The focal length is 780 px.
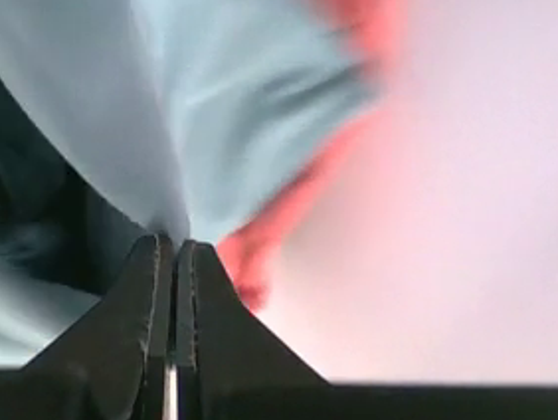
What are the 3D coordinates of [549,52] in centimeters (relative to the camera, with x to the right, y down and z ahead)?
(8.9, -5.3, 26.6)

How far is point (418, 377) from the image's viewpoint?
3.6cm

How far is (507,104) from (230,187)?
0.115 metres

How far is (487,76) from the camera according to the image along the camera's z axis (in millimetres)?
289

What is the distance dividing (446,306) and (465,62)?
0.356 ft

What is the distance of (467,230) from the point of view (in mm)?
323

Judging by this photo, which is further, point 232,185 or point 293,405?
point 232,185

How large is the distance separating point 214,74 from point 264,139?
41mm

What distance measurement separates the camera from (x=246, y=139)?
32.2 cm

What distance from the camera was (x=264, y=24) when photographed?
295 mm

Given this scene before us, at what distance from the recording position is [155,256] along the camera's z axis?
118 mm

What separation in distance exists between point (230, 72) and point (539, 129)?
114 millimetres

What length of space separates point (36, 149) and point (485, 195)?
17.9cm

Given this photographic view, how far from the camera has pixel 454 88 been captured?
11.99 inches

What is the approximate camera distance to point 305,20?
1.005 feet

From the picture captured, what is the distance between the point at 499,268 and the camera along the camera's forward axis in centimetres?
31.5

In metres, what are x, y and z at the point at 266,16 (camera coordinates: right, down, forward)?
(-0.005, -0.074, 0.293)

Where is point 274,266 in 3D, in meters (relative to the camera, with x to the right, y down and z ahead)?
(-0.004, 0.032, 0.456)

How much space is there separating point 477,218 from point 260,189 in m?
0.089
